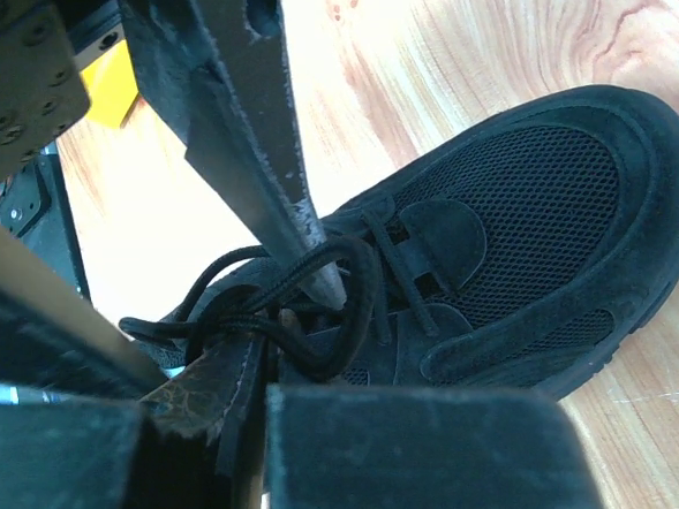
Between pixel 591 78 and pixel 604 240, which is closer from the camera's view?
pixel 604 240

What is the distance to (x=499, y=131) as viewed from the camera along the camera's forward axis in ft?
0.541

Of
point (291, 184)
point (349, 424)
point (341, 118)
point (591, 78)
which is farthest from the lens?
point (341, 118)

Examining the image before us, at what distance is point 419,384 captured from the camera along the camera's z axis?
6.51 inches

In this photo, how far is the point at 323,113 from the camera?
27.3 centimetres

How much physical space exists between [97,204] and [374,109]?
9.57 inches

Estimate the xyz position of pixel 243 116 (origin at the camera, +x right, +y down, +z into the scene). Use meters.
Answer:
(-0.016, -0.024, 0.084)

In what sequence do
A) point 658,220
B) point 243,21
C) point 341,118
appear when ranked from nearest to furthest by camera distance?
point 243,21 < point 658,220 < point 341,118

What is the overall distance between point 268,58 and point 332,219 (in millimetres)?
103

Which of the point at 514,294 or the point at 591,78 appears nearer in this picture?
the point at 514,294

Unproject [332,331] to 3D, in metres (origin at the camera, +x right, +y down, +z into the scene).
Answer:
(-0.003, 0.025, 0.160)

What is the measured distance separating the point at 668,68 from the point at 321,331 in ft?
0.534

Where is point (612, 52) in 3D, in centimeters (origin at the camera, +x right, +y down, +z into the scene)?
(10.7, -8.0, 20.5)

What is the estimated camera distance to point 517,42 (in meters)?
0.224

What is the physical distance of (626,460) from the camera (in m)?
0.192

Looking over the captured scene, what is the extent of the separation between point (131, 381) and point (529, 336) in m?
0.120

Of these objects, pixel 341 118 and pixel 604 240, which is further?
pixel 341 118

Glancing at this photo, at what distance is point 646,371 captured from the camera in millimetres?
191

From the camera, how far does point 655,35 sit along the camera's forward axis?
0.652 ft

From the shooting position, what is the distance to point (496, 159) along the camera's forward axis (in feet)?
0.522

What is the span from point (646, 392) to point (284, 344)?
0.153 metres

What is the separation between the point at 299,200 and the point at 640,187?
10.0 cm

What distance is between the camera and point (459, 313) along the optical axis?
156 millimetres
